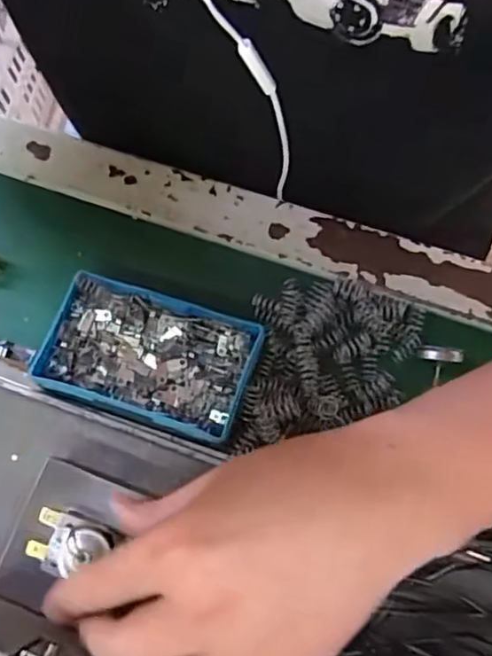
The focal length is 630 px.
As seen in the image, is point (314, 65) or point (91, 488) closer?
point (91, 488)

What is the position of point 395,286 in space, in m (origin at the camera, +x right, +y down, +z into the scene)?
(0.089, -0.024, 0.374)

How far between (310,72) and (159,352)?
178mm

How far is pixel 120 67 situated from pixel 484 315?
25.6 centimetres

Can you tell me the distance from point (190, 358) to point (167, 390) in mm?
22

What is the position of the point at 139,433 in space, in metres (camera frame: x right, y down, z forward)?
(-0.057, 0.057, 0.337)

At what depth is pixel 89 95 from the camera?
385mm

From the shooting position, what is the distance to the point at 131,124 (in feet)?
1.32

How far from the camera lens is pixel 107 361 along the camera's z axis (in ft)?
1.19

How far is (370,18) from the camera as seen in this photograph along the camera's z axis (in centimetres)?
27.6

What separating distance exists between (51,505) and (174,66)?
0.816ft

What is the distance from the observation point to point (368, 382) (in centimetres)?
35.6

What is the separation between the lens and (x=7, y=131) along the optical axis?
0.41 meters

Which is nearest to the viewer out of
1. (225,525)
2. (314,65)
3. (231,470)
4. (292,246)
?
(225,525)

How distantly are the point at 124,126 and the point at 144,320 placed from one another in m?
0.13

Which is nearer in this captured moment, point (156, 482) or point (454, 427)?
point (454, 427)

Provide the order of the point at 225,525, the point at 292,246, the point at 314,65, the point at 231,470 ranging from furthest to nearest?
the point at 292,246 → the point at 314,65 → the point at 231,470 → the point at 225,525

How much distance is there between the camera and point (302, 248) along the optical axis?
0.39 m

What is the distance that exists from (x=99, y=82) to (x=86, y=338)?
0.501ft

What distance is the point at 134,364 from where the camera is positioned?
0.36m

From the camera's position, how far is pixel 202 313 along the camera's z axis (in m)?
0.36

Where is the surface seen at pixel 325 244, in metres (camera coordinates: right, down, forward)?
(0.049, -0.051, 0.386)

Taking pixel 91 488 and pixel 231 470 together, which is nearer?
pixel 231 470
